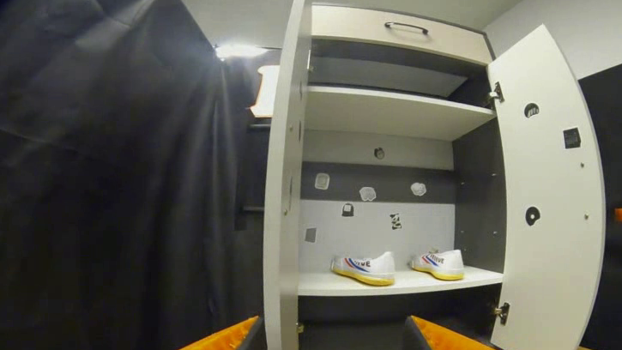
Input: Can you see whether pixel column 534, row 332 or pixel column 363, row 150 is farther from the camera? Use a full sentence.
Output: Ranking pixel column 534, row 332 and pixel column 363, row 150 by depth, the farther comes out as pixel column 363, row 150.
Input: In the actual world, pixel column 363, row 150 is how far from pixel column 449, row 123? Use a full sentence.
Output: Measured in 3D, the distance from pixel column 363, row 150 to pixel column 449, row 123 is 26.2 cm.
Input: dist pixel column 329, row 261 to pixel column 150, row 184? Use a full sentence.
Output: distance from pixel column 329, row 261 to pixel column 150, row 184 is roughly 58.5 cm
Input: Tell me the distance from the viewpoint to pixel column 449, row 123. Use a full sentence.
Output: Pixel column 449, row 123 appears at a camera distance of 65.8 cm.
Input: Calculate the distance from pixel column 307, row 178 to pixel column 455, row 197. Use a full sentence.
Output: A string stretched from pixel column 307, row 178 to pixel column 455, row 197 would measure 45.4 cm.
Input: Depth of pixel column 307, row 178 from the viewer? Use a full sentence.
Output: The picture puts pixel column 307, row 178 at a depth of 76.4 cm.
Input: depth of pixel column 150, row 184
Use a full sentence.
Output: The distance from the camera to pixel column 150, row 184 comes out to 72.2 cm.
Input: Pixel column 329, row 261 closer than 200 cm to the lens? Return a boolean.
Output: true
